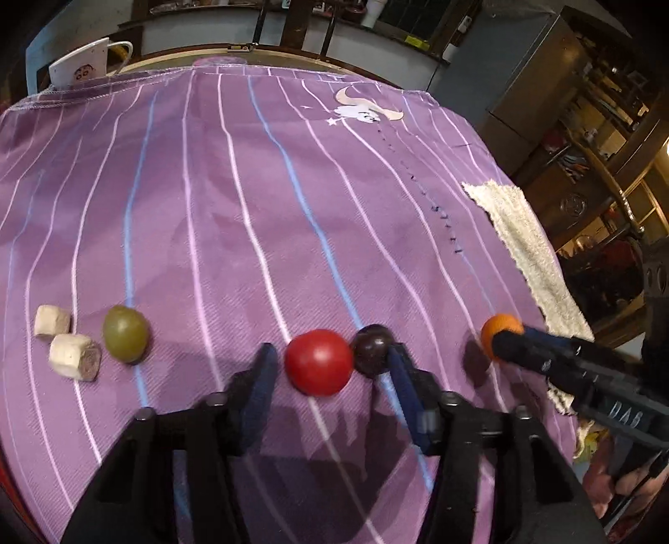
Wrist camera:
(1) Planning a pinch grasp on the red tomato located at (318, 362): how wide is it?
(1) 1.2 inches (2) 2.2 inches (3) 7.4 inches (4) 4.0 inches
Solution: (1) 1.2 inches
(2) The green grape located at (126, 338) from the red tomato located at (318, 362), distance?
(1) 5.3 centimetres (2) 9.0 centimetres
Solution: (2) 9.0 centimetres
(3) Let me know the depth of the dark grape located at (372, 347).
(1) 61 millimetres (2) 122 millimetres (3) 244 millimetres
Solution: (2) 122 millimetres
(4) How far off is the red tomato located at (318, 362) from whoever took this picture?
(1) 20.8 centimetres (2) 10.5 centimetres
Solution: (2) 10.5 centimetres
